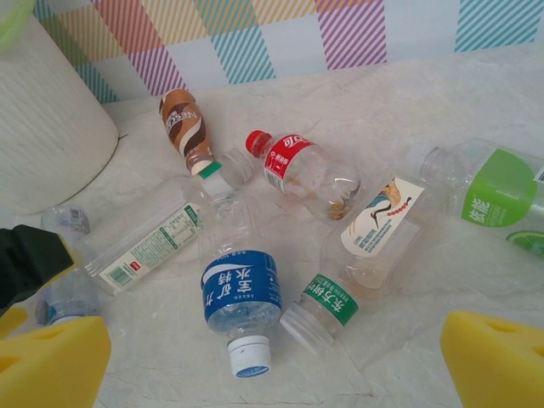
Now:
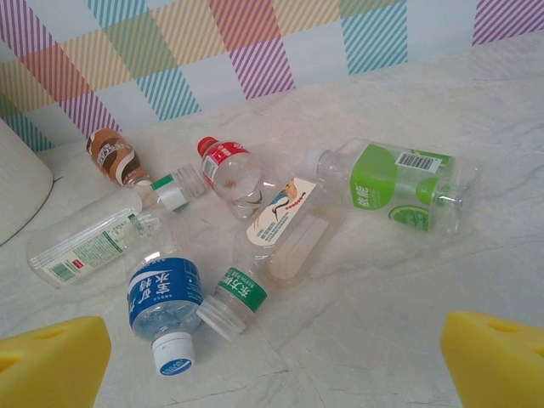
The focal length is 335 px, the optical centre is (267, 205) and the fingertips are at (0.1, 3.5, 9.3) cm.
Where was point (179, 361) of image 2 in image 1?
[258, 368]
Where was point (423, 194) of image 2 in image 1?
out of view
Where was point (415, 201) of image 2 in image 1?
out of view
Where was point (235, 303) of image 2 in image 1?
[325, 316]
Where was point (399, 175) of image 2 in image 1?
[538, 195]
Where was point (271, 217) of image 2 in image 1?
[370, 222]
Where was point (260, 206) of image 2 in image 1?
[349, 204]
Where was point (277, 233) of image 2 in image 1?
[379, 243]
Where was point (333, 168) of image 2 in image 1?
[445, 172]
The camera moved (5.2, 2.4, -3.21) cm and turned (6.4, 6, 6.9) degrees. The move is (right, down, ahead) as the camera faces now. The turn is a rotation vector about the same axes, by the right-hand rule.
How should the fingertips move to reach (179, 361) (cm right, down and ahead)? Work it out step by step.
Same point in image 1: (258, 368)
Lens distortion: small
With the camera's turn undone = (258, 368) rotated by (-6.4, -6, -6.9) degrees = (244, 420)
Disparity in x = 244 - 179 = 65 px
Pixels from centre = 244 - 267 = -23 px
Depth = (focal length · move right - pixels from centre · move ahead) / disparity = (335 · 5.2 - (-23) · (-3.21)) / 65 = (1742 - 73.83) / 65 = 1668.17 / 65 = 25.7 cm
Right of the camera = (x - centre x) · depth / focal length = (179 - 267) · 25.7 / 335 = -6.8 cm
Down from the camera = (y - centre y) · depth / focal length = (361 - 205) · 25.7 / 335 = 12.0 cm
From the fingertips = (right, down, depth) - fingertips = (-6.8, 12.0, 25.7) - (0.1, 3.5, 9.3) = (-6.9, 8.5, 16.4) cm
Between the fingers? no
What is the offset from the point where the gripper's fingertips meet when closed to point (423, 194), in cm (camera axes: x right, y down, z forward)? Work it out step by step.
Same point in image 1: out of view, so can't triangulate
Estimated depth ≈ 26.6 cm
Right of the camera = (x - centre x) · depth / focal length = (423 - 267) · 26.6 / 335 = 12.4 cm
Down from the camera = (y - centre y) · depth / focal length = (194 - 205) · 26.6 / 335 = -0.9 cm
From the fingertips = (right, down, depth) - fingertips = (12.4, -0.9, 26.6) - (0.1, 3.5, 9.3) = (12.3, -4.4, 17.3) cm
Between the fingers? no
